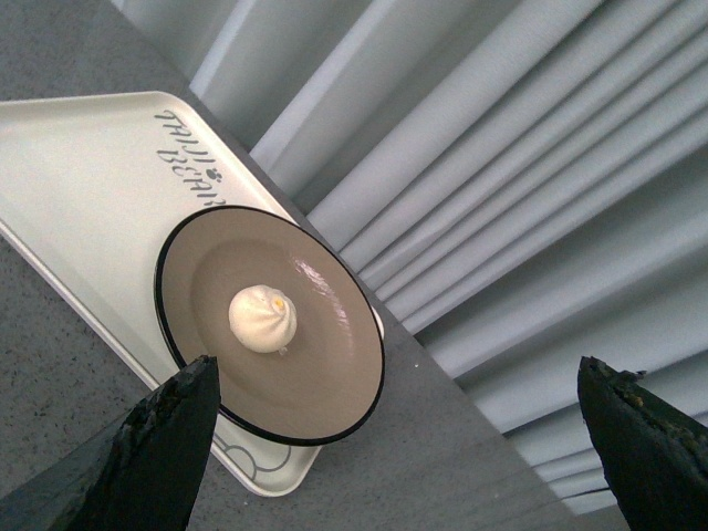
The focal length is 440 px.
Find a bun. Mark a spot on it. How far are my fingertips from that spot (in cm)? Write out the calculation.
Where the fingertips would meet: pixel (389, 369), depth ≈ 10.0 cm
Bun: pixel (264, 320), depth ≈ 32.7 cm
Forward = object depth - fingertip depth = 32.7 - 10.0 = 22.7 cm
Right of the fingertips ≈ -7.4 cm
Down from the fingertips ≈ 1.4 cm
Straight-line distance = √(forward² + right² + down²) = √(22.7² + (-7.4)² + 1.4²) = 23.9 cm
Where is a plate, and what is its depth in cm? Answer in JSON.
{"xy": [321, 371], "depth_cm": 37.2}
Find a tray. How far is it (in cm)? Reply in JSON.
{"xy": [89, 177], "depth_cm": 36.6}
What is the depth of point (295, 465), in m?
0.335
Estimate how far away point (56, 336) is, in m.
0.281
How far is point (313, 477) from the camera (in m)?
0.348
